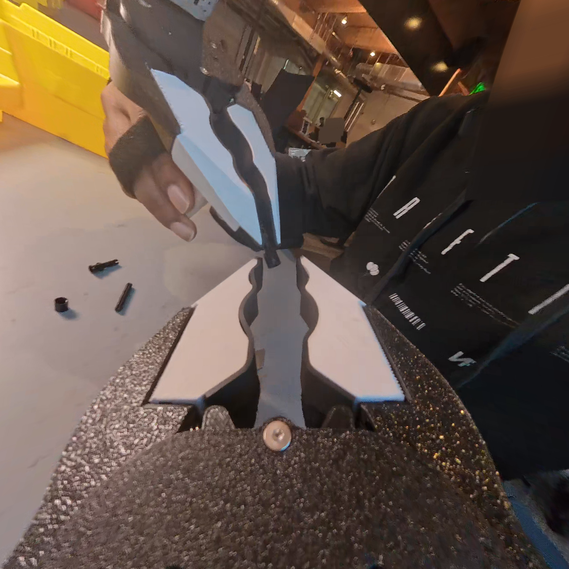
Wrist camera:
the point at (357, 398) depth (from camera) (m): 0.06
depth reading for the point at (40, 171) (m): 0.27
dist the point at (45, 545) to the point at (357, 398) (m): 0.07
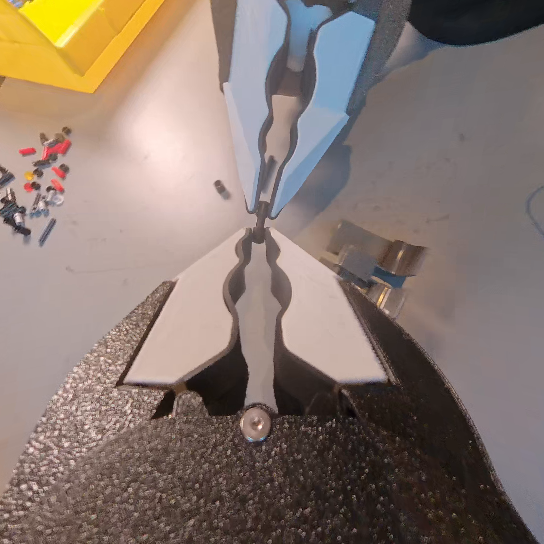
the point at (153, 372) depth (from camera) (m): 0.07
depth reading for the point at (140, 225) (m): 0.21
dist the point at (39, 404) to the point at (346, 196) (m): 0.25
